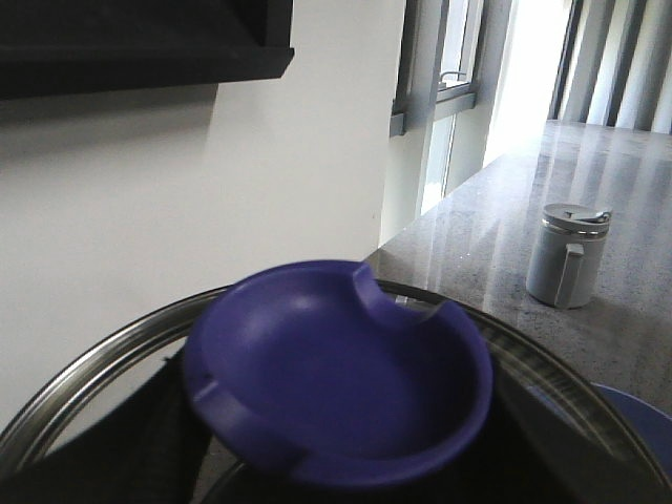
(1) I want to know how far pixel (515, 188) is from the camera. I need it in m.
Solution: About 1.188 meters
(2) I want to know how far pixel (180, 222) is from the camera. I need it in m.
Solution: About 0.433 meters
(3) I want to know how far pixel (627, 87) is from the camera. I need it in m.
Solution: About 2.126 meters
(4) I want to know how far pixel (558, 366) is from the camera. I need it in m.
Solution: About 0.181 meters
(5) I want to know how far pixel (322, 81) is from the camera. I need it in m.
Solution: About 0.574 meters
